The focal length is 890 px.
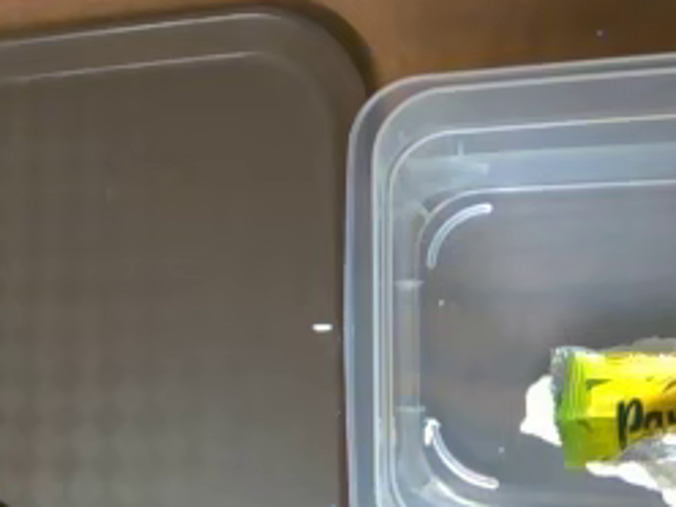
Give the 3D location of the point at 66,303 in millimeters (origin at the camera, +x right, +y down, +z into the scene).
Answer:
(-112, 21, 353)

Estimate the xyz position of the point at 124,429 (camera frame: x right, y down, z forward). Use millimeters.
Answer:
(-85, 70, 341)

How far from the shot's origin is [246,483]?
332 millimetres

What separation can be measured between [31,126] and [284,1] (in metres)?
0.120

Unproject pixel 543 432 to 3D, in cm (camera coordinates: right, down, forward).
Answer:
(6.7, 6.0, 31.0)

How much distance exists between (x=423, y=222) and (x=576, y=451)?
0.317 feet

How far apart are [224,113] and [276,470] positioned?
0.469ft

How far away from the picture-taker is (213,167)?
35.5 cm

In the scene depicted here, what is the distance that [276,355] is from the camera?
33.9cm

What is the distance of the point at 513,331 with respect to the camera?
329 mm

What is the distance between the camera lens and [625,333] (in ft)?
1.066

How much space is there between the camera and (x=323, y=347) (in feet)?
1.108

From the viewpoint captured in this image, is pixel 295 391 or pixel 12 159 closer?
pixel 295 391

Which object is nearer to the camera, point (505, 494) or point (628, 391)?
point (628, 391)

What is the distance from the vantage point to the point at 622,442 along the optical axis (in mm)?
290

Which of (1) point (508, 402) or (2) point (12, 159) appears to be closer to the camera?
(1) point (508, 402)

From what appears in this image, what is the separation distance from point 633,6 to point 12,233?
10.16 inches

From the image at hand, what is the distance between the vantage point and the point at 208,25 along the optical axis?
36.4 centimetres

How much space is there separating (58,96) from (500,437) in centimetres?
22.5

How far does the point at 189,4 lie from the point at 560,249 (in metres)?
0.179

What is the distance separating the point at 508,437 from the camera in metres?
0.322

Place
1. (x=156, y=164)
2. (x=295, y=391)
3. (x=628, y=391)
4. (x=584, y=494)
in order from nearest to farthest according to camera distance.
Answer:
(x=628, y=391) < (x=584, y=494) < (x=295, y=391) < (x=156, y=164)

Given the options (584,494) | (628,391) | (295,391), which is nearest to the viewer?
(628,391)
